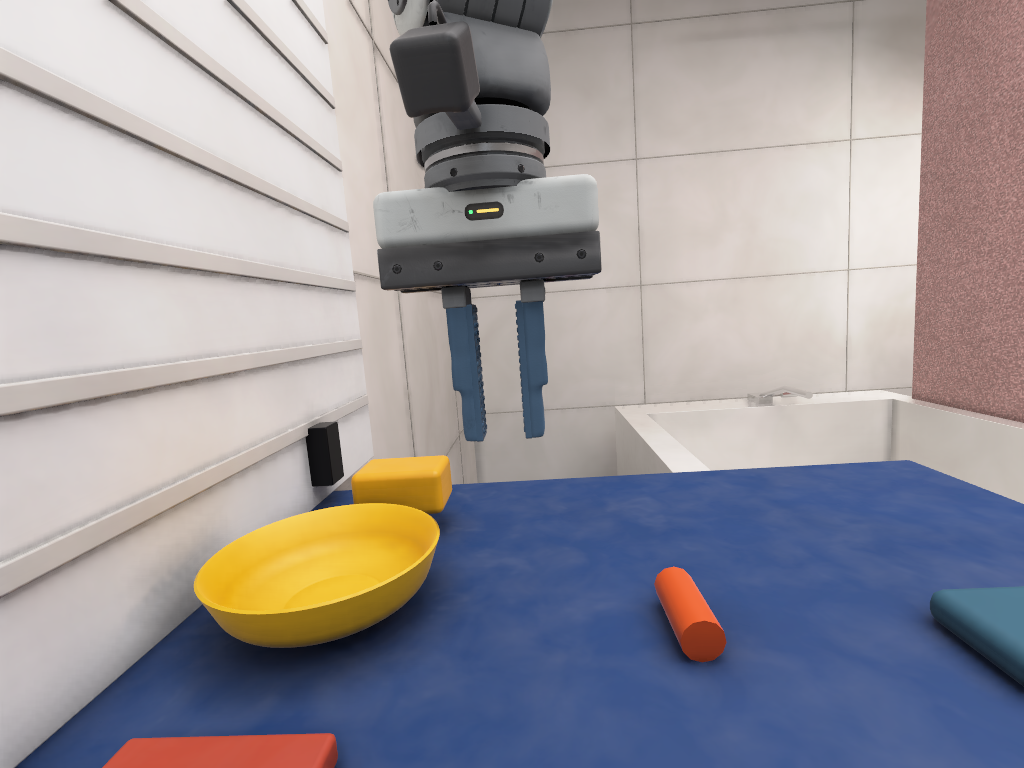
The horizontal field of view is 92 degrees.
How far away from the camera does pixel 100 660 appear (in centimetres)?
33.8

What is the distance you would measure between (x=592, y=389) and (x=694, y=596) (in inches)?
86.70

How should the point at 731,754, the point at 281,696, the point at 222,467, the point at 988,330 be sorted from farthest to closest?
the point at 988,330, the point at 222,467, the point at 281,696, the point at 731,754

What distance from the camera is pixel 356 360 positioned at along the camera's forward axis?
0.851 metres

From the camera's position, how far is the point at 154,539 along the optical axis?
15.38 inches

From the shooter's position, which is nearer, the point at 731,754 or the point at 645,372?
the point at 731,754

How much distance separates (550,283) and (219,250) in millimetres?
2065

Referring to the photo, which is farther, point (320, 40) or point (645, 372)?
point (645, 372)

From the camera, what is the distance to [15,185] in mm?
302

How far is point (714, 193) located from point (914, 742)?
8.233ft

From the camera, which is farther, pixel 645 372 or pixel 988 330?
pixel 645 372

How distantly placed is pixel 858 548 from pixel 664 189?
2254 millimetres

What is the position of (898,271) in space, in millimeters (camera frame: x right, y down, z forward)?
(1875, -546, 2384)

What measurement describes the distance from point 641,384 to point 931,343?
1144 mm

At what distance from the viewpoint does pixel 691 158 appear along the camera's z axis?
235.7 cm

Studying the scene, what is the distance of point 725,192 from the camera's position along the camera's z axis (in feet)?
7.778

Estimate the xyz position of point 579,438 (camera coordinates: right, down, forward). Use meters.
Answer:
(0.353, 0.285, 2.569)

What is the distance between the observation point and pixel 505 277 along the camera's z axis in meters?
0.244

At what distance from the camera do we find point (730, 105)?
231.7cm

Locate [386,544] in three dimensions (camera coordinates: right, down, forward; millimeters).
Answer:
(-124, 159, 487)

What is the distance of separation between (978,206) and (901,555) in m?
1.841

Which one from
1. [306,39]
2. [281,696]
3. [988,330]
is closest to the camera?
[281,696]

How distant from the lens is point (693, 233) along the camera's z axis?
240.3 cm
